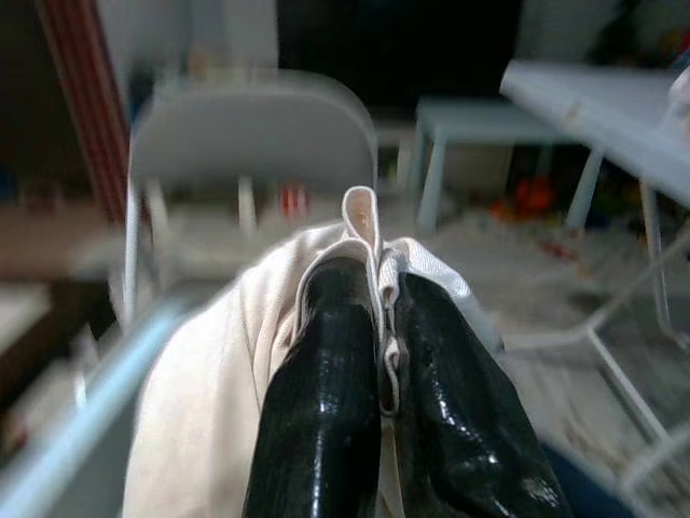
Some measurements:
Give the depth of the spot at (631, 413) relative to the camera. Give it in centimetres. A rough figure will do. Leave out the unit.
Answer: 99
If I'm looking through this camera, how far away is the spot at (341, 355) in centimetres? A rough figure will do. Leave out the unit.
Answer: 6
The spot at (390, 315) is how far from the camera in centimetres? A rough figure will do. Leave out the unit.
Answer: 8
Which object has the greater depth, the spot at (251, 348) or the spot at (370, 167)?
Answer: spot at (370, 167)
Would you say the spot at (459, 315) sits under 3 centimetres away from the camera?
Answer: nope
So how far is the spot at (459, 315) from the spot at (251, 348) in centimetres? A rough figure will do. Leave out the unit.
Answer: 6
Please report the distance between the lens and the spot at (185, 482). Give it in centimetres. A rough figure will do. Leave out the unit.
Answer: 10
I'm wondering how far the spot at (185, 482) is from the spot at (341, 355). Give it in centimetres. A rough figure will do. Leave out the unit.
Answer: 6
